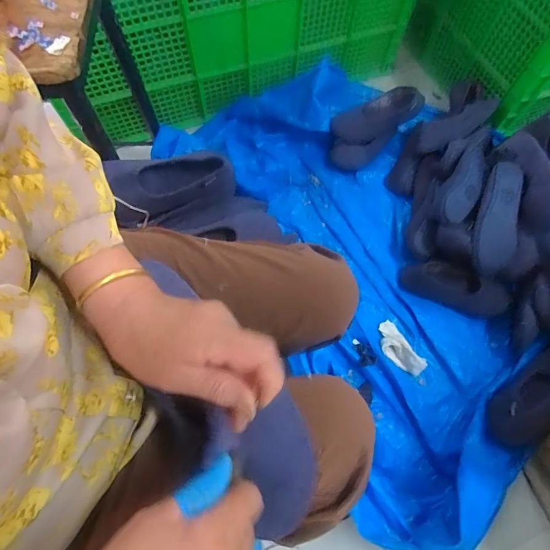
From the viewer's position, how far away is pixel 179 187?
62.2 centimetres

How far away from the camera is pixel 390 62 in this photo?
4.048 feet

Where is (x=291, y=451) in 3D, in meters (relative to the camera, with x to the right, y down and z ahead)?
(0.012, 0.128, 0.261)

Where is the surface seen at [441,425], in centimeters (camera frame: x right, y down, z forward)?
(35.9, 32.5, 77.8)

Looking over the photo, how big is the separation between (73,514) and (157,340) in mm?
149

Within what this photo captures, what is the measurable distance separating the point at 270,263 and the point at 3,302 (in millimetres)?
243

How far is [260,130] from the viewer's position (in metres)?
1.060

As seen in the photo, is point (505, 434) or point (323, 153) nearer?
point (505, 434)

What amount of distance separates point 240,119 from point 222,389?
1002 millimetres

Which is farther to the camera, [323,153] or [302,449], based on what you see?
[323,153]

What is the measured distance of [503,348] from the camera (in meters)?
0.843

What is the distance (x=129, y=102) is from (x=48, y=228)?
0.835m

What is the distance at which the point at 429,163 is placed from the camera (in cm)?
95.0

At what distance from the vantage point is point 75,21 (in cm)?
45.8

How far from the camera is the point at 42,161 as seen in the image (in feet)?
0.864

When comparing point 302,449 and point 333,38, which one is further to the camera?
point 333,38

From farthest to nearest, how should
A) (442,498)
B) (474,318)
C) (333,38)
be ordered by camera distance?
(333,38) → (474,318) → (442,498)

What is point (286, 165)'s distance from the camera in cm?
102.5

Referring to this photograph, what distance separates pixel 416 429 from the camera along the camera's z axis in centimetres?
77.8

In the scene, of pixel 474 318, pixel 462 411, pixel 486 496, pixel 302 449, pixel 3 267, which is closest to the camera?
pixel 3 267

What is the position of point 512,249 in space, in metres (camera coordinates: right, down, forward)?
(0.552, -0.059, 0.838)

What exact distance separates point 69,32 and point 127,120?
58.1cm

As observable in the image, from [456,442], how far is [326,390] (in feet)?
1.863
